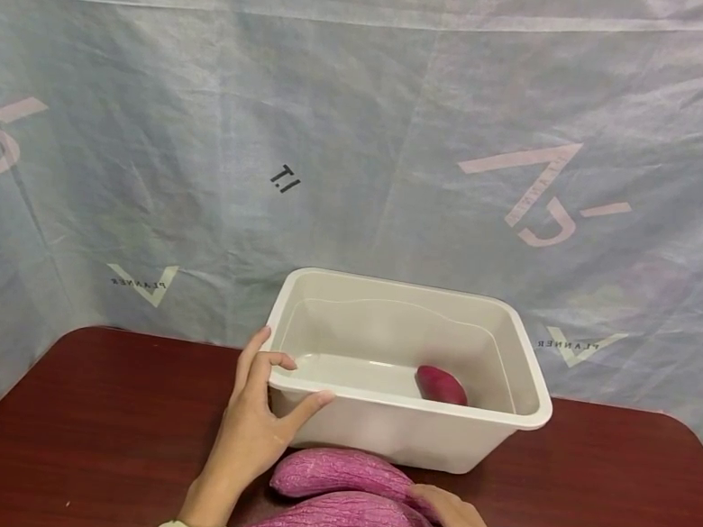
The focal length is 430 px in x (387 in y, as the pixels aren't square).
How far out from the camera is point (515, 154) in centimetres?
44.0

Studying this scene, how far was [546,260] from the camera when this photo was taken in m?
0.540

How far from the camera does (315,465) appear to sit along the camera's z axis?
0.469 meters

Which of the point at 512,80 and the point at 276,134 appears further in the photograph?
the point at 276,134

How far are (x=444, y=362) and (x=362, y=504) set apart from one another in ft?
0.961

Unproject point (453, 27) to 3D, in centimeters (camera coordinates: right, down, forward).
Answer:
(8.3, -21.4, 35.8)

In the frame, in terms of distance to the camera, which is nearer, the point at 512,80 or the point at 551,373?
the point at 512,80

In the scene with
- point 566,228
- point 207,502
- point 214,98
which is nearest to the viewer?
point 207,502

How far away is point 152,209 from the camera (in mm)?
510

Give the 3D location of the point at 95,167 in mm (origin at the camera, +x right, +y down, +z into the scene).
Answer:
(-285, -119, 481)

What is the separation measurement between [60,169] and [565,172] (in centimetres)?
54.8

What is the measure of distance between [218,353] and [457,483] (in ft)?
1.328

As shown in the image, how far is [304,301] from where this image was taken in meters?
0.617

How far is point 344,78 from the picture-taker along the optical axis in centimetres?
40.8

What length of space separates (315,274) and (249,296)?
0.372 ft

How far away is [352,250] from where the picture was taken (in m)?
0.570

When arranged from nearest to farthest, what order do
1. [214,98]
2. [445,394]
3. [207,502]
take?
[207,502], [214,98], [445,394]

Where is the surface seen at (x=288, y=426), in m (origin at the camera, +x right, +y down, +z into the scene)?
(-0.059, 0.169, 0.391)

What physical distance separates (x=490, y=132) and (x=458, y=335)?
1.093ft

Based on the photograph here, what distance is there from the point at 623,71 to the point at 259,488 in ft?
1.957

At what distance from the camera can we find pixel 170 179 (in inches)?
19.00

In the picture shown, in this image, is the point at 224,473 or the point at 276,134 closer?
the point at 224,473

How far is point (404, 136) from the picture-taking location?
0.434 metres
